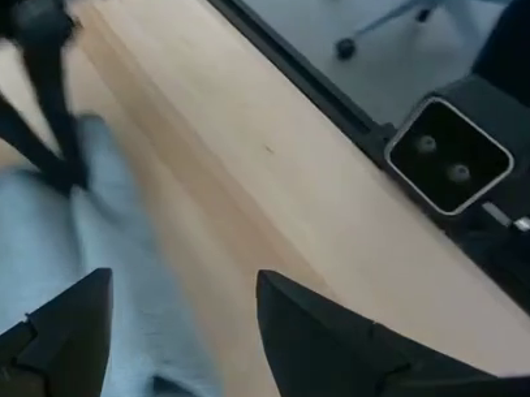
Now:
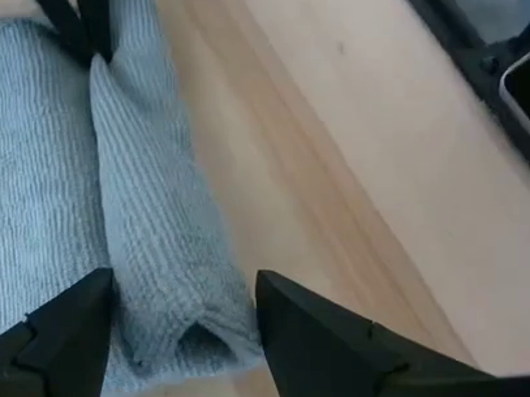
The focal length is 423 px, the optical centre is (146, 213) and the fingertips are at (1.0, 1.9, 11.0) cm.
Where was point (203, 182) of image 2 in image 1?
[166, 270]
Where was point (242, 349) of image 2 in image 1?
[205, 393]
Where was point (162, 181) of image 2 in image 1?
[132, 276]
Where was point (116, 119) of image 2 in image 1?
[95, 237]
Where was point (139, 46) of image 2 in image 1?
[108, 174]
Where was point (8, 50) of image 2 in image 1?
[10, 193]
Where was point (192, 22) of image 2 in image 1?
[150, 147]
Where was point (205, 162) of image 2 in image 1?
[171, 254]
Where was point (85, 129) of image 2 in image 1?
[74, 245]
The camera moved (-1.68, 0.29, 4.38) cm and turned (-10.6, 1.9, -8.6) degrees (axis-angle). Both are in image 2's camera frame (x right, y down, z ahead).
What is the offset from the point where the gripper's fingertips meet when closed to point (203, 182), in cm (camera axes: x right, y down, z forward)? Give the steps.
In image 1: (166, 270)
Lens distortion: small
Without the rotation = (166, 270) rotated by (10.6, -1.9, 8.6) degrees = (149, 193)
Shift in x = 149 - 203 = -54 px
Pixels from centre = 149 - 146 = 3 px
Depth = (focal length * move right - pixels from centre * move ahead) / shift = (423 * (-1.68) - 3 * 4.38) / (-54) = (-710.64 - 13.14) / (-54) = -723.78 / (-54) = 13.4 cm
Right of the camera = (x - centre x) * depth / focal length = (203 - 146) * 13.4 / 423 = 1.8 cm
Down from the camera = (y - centre y) * depth / focal length = (182 - 213) * 13.4 / 423 = -1.0 cm
From the fingertips = (right, down, depth) - fingertips = (1.8, -1.0, 13.4) - (1.0, 1.9, 11.0) = (0.8, -2.9, 2.4) cm
Would the fingertips close on that exact spot? no
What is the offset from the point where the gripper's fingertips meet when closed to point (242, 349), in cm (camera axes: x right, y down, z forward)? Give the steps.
In image 1: (205, 393)
Lens distortion: small
Without the rotation = (205, 393) rotated by (10.6, -1.9, 8.6) degrees = (168, 311)
Shift in x = 168 - 242 = -74 px
Pixels from centre = 168 - 146 = 22 px
Depth = (focal length * move right - pixels from centre * move ahead) / shift = (423 * (-1.68) - 22 * 4.38) / (-74) = (-710.64 - 96.36) / (-74) = -807 / (-74) = 10.9 cm
Right of the camera = (x - centre x) * depth / focal length = (242 - 146) * 10.9 / 423 = 2.5 cm
Down from the camera = (y - centre y) * depth / focal length = (349 - 213) * 10.9 / 423 = 3.5 cm
From the fingertips = (right, down, depth) - fingertips = (2.5, 3.5, 10.9) - (1.0, 1.9, 11.0) = (1.5, 1.6, -0.1) cm
Would the fingertips close on that exact spot? maybe
